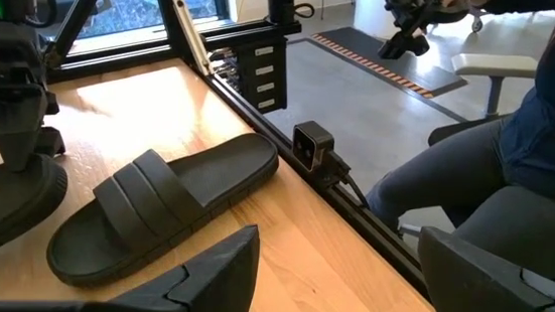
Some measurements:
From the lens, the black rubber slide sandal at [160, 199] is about 28.7 cm away.
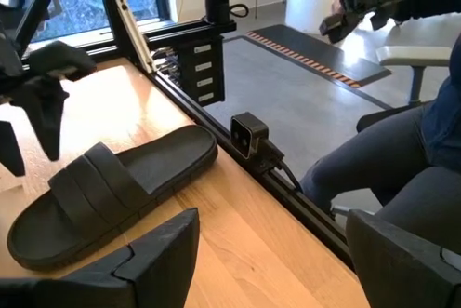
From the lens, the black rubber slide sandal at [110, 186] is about 29.0 cm away.
